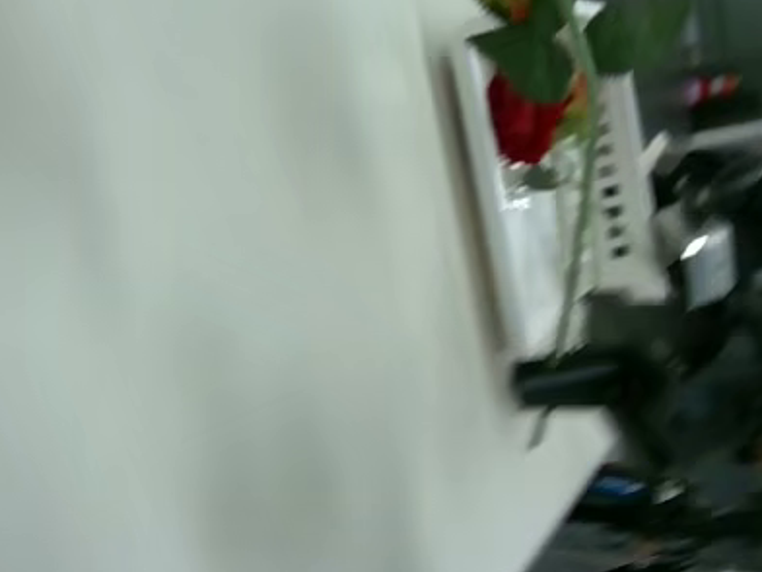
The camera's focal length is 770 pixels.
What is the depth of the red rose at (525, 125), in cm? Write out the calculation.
Physical span ≈ 6.2 cm
Endpoints: (491, 111), (552, 137)
Span in pixels = √((552 − 491)² + (137 − 111)²) = 66 px
Depth = focal length × physical span ÷ span in pixels = 770 × 6.2 ÷ 66 = 72.3 cm
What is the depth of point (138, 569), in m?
0.383
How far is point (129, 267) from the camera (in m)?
0.399
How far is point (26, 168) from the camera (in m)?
0.355
